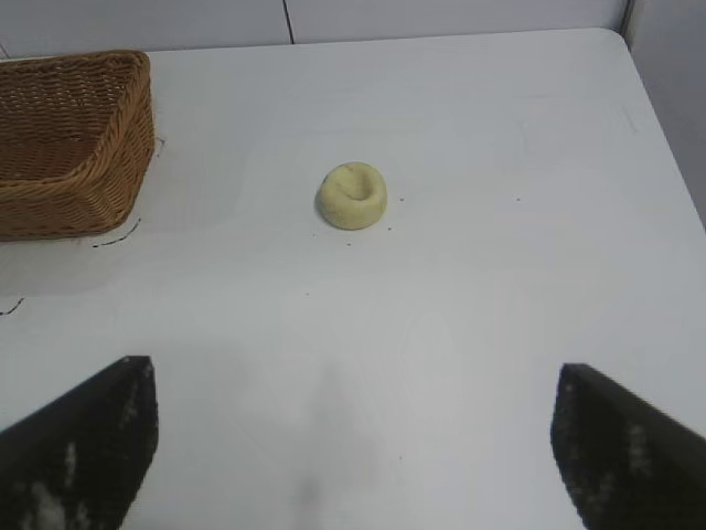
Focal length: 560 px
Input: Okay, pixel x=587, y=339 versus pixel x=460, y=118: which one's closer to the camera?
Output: That would be pixel x=587, y=339.
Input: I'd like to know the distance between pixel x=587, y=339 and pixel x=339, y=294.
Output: Best guess: 0.186 meters.
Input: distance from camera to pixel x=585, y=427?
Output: Roughly 0.108 meters from the viewpoint.
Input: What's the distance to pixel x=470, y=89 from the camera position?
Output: The depth is 0.645 meters.
